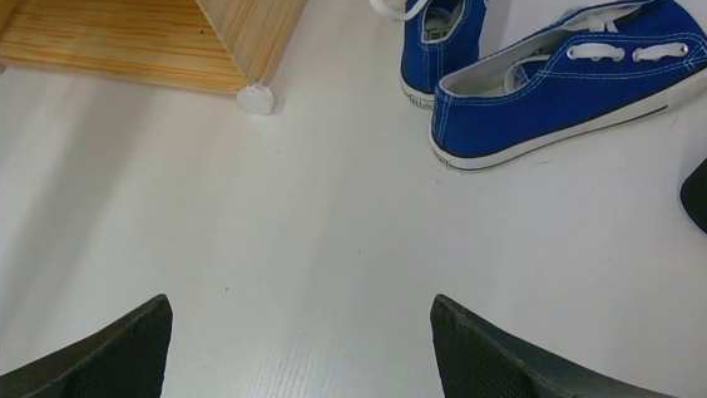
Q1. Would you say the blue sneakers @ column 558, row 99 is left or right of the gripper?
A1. Right.

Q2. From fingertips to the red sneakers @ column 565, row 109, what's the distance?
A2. The camera can't see the red sneakers from here.

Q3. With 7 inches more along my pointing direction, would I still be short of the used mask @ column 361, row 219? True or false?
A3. I don't see the used mask anywhere in the frame.

